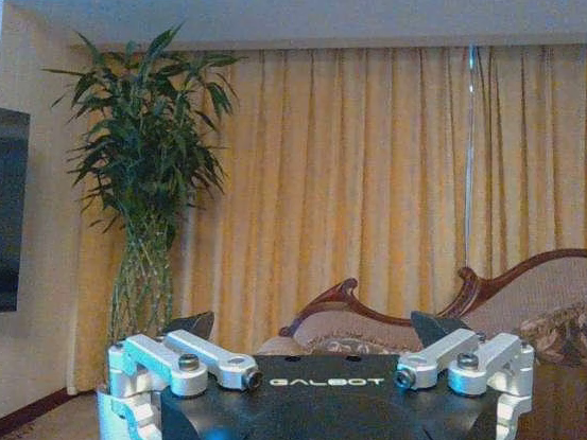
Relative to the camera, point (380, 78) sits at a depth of 266 centimeters.
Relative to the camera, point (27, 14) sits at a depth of 230 centimeters.
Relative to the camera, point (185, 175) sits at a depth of 208 centimeters.
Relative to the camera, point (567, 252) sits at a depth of 197 centimeters.
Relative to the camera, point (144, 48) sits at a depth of 266 centimeters.
